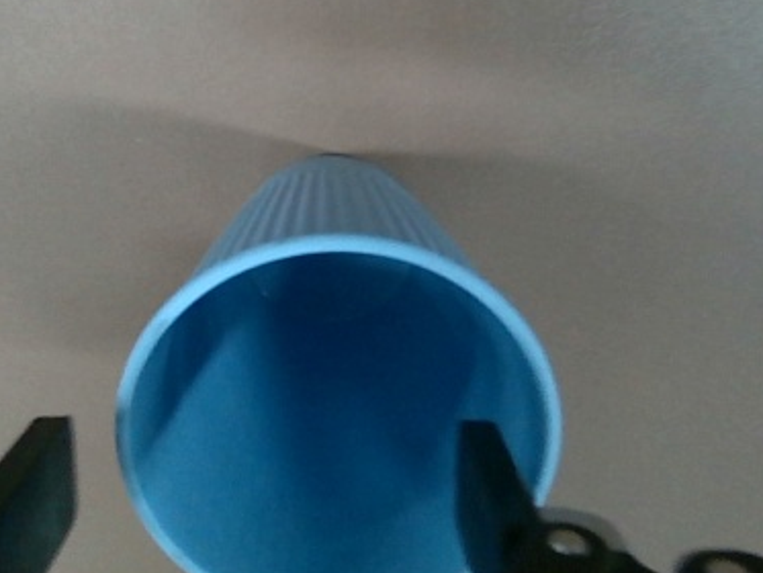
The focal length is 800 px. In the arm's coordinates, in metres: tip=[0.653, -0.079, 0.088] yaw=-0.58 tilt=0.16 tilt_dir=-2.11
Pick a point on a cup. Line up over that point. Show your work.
Cup: pixel (338, 426)
Going straight down, the gripper lands at: (271, 382)
Gap right in the image: about 0.018 m
Gap up in the image: about -0.009 m
Image right, in the arm's axes = (cos(yaw), sin(yaw)) = (cos(-0.58), sin(-0.58)) = (0.836, -0.548)
Image up, in the arm's axes = (-sin(yaw), cos(yaw)) = (0.548, 0.836)
Move = gap right * image right + gap up * image up = 0.018 * (0.836, -0.548) + (-0.009) * (0.548, 0.836) = (0.010, -0.017) m
Target = tip + move = (0.653, -0.079) + (0.010, -0.017) = (0.663, -0.096) m
Distance to move = sqrt(0.010^2 + (-0.017)^2) = 0.01972 m
Lined up before the move (within 0.02 m)? 0.01972 < 0.02, so yes
